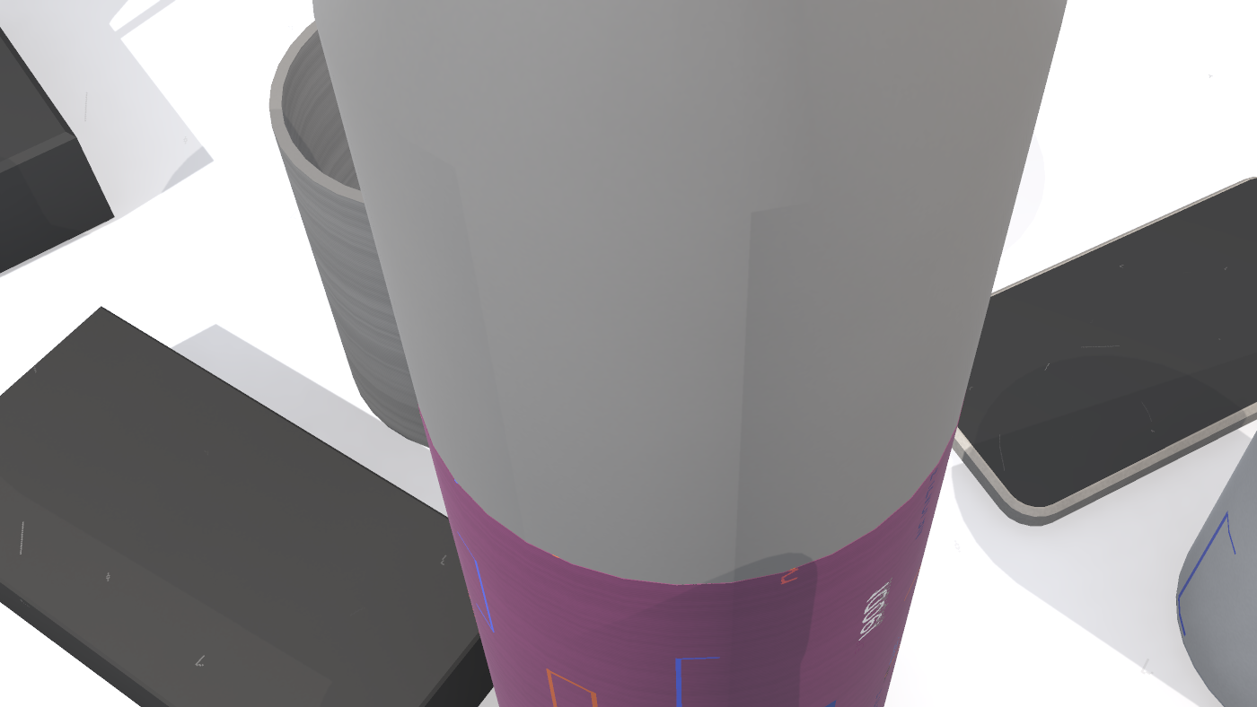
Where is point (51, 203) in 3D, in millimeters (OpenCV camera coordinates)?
(-177, -46, 442)

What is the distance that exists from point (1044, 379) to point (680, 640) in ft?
0.709

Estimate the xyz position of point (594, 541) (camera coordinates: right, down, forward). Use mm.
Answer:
(-5, 26, 199)

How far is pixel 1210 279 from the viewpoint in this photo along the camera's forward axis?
42.1cm

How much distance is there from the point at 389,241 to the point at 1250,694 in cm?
25.4

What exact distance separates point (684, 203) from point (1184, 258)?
12.84 inches

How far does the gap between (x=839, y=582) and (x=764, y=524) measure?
29mm

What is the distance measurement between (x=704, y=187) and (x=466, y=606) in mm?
220

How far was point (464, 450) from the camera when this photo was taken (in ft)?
0.662

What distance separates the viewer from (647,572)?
0.664ft

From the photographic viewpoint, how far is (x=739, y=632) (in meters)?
0.217

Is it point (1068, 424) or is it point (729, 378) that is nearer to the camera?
point (729, 378)

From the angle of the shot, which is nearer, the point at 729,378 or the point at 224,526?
the point at 729,378

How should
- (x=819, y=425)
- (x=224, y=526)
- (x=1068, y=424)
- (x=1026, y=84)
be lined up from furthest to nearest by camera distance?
(x=1068, y=424)
(x=224, y=526)
(x=819, y=425)
(x=1026, y=84)

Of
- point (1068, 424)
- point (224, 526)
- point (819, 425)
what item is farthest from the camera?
point (1068, 424)

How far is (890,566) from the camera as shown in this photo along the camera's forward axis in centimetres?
22.6

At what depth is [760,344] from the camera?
16.0cm

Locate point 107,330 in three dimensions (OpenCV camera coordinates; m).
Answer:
(-0.144, -0.006, 0.397)

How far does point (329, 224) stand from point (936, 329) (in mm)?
199

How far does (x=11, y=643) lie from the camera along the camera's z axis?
37.4 cm

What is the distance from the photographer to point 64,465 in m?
0.370

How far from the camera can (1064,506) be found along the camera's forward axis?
37.9cm
